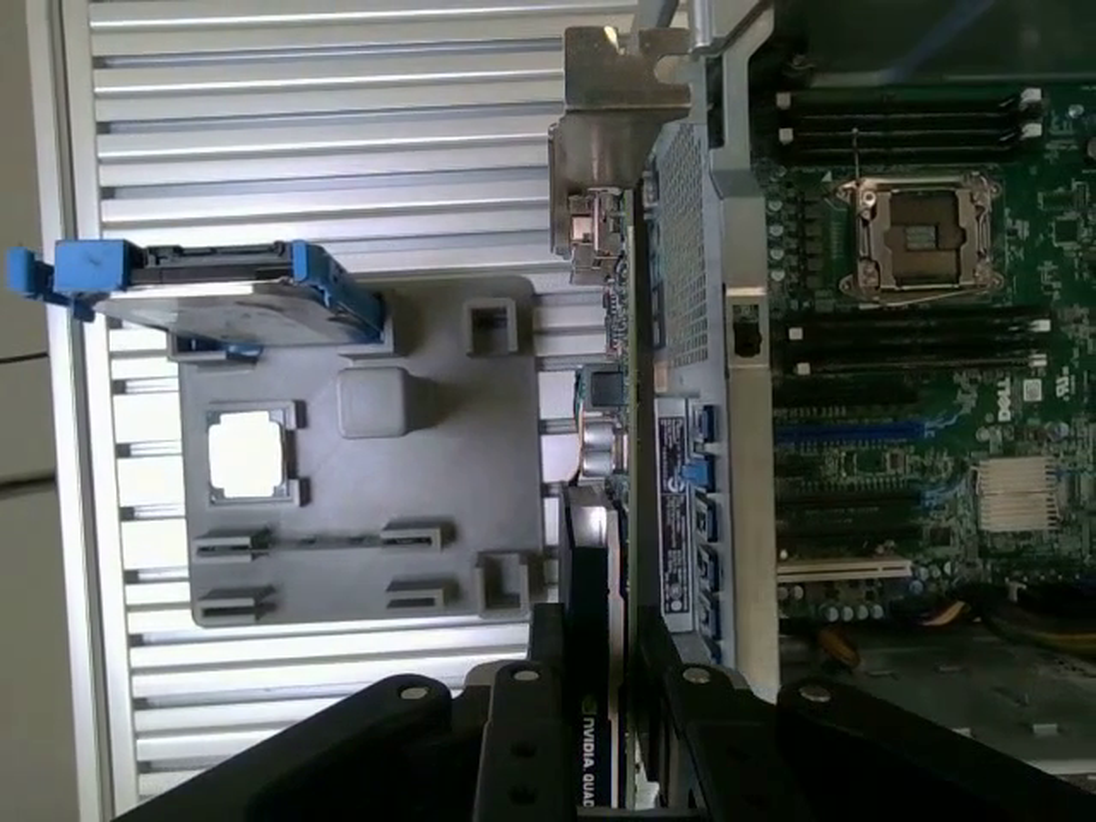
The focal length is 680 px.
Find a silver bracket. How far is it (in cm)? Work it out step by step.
Pixel: (619, 107)
Endpoints: (616, 256), (621, 41)
Span in the image = √((621 − 616)² + (256 − 41)²) = 215 px
Actual span ≈ 4.5 cm
Distance from the camera = focal length × actual span ÷ span in the image = 680 × 4.5 ÷ 215 = 14.2 cm
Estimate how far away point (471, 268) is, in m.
0.420
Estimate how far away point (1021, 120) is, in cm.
39.0
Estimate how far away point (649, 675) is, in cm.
12.9
